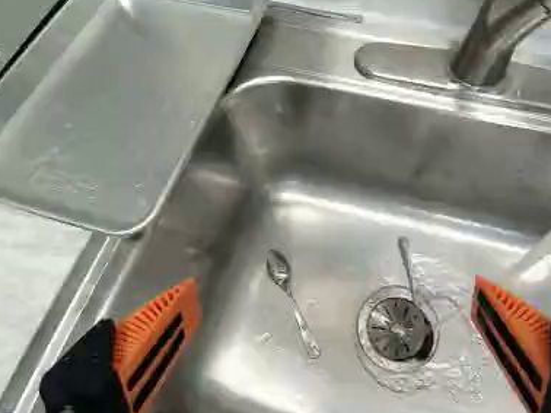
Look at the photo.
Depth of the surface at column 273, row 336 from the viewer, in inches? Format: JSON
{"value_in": 18.8}
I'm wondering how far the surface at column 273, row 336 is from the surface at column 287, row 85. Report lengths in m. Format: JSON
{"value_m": 0.325}
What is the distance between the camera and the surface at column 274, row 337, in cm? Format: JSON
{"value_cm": 47.7}
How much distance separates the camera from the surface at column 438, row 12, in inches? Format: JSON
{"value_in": 14.5}
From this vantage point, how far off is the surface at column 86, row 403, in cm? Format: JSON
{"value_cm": 11.5}
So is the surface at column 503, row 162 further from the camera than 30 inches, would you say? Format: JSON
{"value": false}
